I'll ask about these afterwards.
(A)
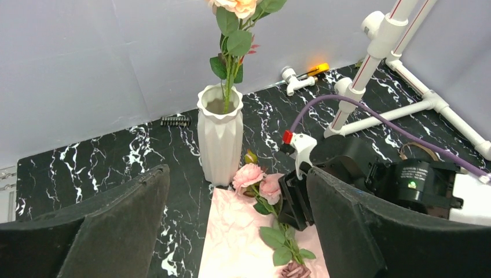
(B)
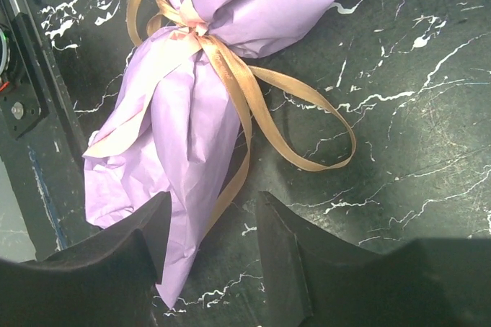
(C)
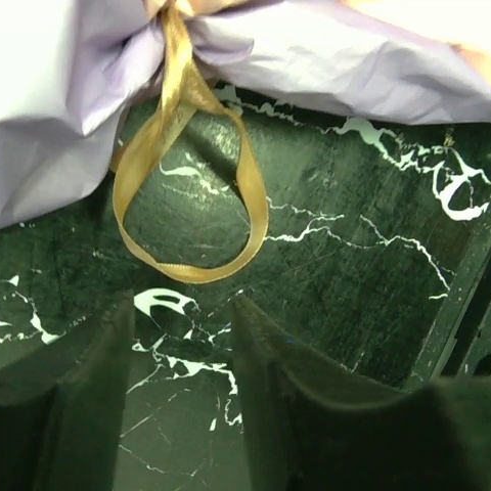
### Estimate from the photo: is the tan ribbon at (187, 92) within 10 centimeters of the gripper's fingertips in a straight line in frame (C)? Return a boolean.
true

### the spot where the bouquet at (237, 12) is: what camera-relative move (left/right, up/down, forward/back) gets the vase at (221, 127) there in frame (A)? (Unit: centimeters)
2.7 centimeters to the right, 13.2 centimeters up, 8.8 centimeters back

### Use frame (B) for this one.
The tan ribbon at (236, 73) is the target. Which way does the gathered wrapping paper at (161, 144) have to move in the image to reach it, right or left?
right

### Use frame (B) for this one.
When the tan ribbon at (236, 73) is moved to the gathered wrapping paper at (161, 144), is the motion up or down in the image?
down

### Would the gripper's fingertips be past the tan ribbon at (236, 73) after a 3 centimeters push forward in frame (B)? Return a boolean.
false

